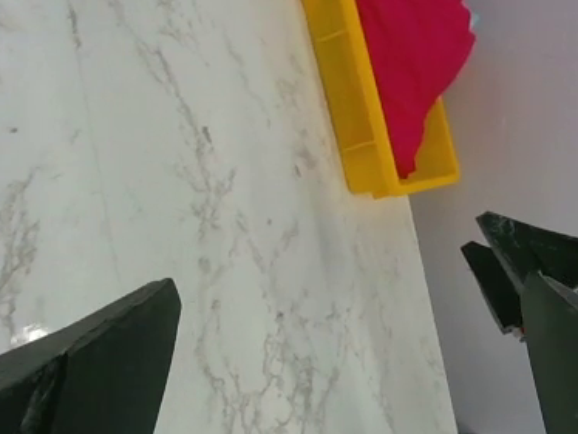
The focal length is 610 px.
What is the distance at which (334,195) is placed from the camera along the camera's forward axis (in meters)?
0.643

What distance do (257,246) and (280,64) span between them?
0.662 feet

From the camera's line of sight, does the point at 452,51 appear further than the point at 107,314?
Yes

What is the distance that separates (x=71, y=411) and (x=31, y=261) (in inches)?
10.35

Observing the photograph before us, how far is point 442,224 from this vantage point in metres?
0.865

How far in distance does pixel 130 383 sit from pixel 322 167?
523mm

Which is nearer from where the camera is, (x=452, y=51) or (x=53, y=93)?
(x=53, y=93)

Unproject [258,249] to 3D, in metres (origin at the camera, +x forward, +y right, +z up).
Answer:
(0.510, -0.024, -0.027)

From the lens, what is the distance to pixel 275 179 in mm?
556

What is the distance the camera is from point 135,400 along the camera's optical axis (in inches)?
4.89

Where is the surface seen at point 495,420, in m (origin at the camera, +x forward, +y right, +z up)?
(0.837, 0.295, -0.292)

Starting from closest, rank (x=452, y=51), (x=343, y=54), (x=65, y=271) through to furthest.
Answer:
(x=65, y=271) < (x=343, y=54) < (x=452, y=51)

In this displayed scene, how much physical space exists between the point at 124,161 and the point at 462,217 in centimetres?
56.5

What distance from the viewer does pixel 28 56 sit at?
36.7 cm

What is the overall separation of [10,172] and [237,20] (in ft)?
0.937

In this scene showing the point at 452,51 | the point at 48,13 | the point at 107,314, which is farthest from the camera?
the point at 452,51

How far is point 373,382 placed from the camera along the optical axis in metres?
0.625

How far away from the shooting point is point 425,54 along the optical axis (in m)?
0.739

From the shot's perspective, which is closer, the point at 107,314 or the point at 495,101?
the point at 107,314

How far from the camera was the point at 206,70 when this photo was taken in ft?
1.654

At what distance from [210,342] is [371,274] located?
0.916ft

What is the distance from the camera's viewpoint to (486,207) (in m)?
0.831

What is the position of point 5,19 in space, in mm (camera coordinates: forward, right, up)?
(359, -160, 112)
